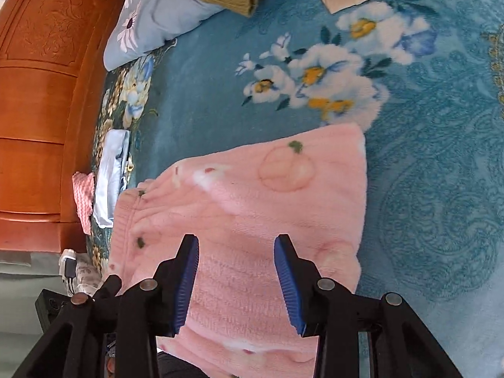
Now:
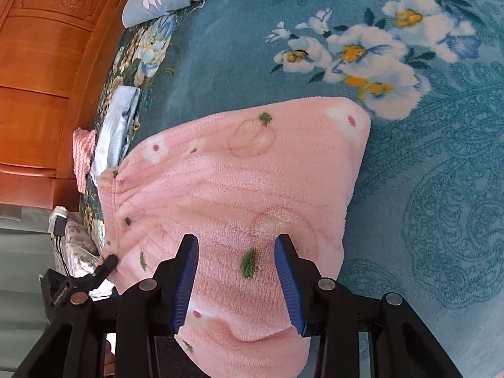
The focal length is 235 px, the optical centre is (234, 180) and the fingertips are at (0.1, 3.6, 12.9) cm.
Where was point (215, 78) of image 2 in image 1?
[195, 117]
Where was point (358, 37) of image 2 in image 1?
[317, 58]
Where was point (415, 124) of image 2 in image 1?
[378, 134]
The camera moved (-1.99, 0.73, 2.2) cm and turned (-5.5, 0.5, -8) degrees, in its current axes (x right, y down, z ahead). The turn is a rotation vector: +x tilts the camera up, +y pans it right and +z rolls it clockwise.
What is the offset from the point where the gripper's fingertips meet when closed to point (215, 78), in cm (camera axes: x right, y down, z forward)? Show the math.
Same point in image 1: (195, 117)
Lens distortion: too large to triangulate
Depth by eye ≈ 30.4 cm
Right of the camera ≈ -2.6 cm
Down from the camera ≈ -14.2 cm
From the fingertips = (right, down, depth) − fingertips = (-2.6, -14.2, 30.4) − (0.1, 3.6, 12.9) = (-2.7, -17.8, 17.5) cm
If I closed now, would that point be between the fingertips? no
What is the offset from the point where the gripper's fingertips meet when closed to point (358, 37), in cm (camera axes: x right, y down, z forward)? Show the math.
Same point in image 1: (317, 58)
Lens distortion: too large to triangulate
Depth by eye ≈ 17.2 cm
Right of the camera ≈ 12.0 cm
Down from the camera ≈ -13.8 cm
From the fingertips = (right, down, depth) − fingertips = (12.0, -13.8, 17.2) − (0.1, 3.6, 12.9) = (11.9, -17.4, 4.3) cm
If I closed now, would that point be between the fingertips? no
